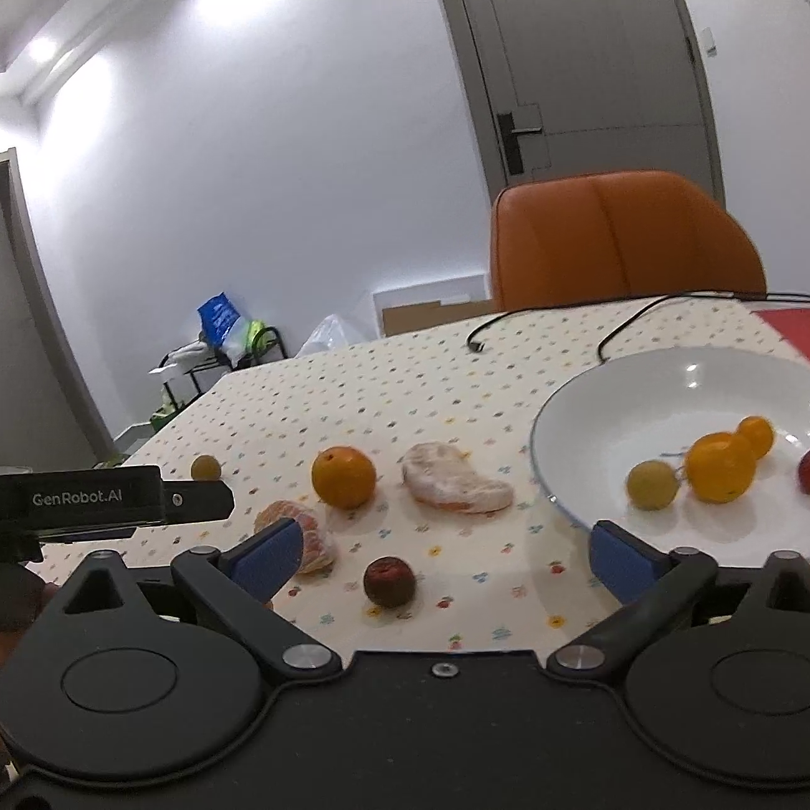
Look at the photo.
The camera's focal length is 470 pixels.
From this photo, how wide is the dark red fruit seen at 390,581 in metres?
0.026 metres
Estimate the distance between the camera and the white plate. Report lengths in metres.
0.298 metres
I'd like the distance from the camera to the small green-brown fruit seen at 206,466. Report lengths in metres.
0.351 metres
